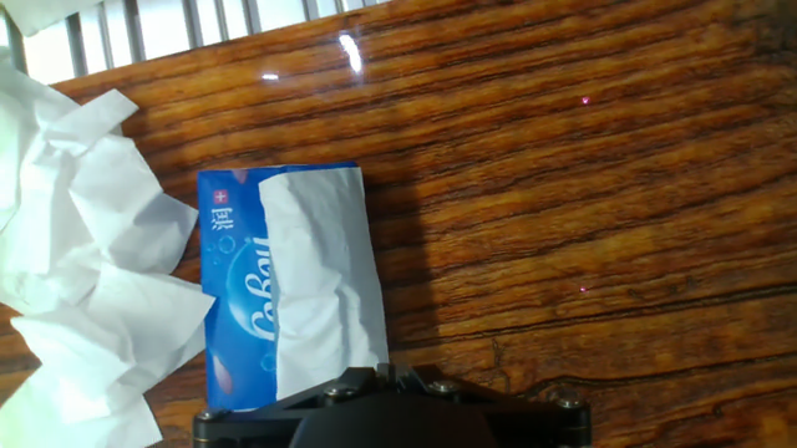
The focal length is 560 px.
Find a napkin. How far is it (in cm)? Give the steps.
Position in the image: (325, 280)
Edge pixels: (271, 286), (378, 277)
Size in the image = √((378 − 271)² + (286 − 277)²) = 107 px
Real size ≈ 6.1 cm
Depth = focal length × real size ÷ size in the image = 560 × 6.1 ÷ 107 = 31.9 cm
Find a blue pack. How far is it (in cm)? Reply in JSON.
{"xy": [233, 232], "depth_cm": 32.4}
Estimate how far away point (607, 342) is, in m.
0.370
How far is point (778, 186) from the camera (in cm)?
37.5
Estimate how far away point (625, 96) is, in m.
0.377
